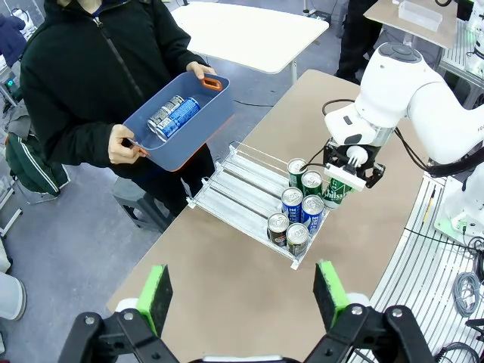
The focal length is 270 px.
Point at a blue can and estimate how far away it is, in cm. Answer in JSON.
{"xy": [178, 117], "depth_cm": 68.4}
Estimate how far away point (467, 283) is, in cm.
65.3
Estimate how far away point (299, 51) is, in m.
1.185
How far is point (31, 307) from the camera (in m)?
1.564
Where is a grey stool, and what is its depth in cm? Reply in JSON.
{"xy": [130, 196], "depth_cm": 147.2}
